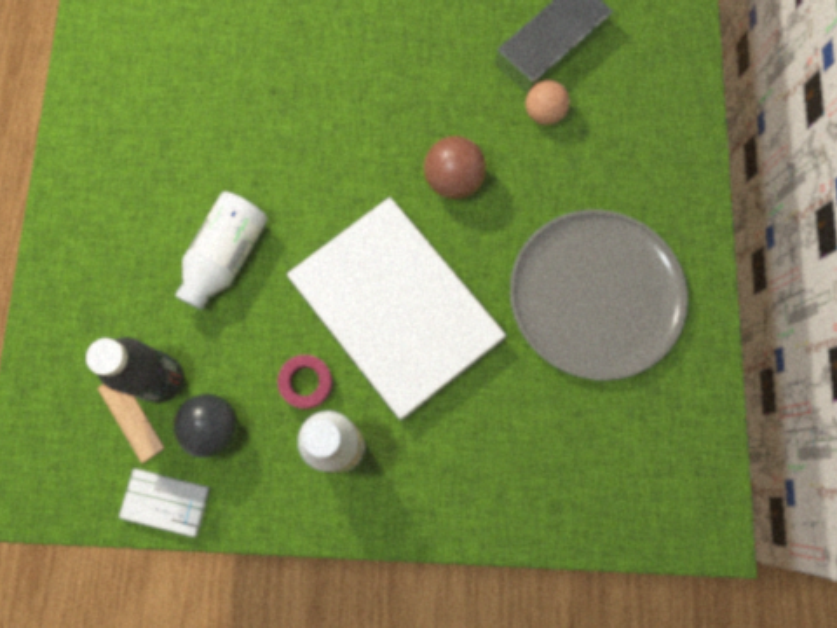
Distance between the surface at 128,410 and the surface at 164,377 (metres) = 0.082
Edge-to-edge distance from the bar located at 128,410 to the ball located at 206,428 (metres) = 0.030
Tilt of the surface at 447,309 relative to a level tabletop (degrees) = 0
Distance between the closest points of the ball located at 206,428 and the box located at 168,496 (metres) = 0.031
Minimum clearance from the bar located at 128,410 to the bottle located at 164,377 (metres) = 0.007
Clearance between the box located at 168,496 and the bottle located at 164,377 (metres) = 0.070
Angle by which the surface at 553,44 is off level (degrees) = 0
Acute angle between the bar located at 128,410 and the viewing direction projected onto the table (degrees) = 37
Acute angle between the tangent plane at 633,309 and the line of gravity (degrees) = 90
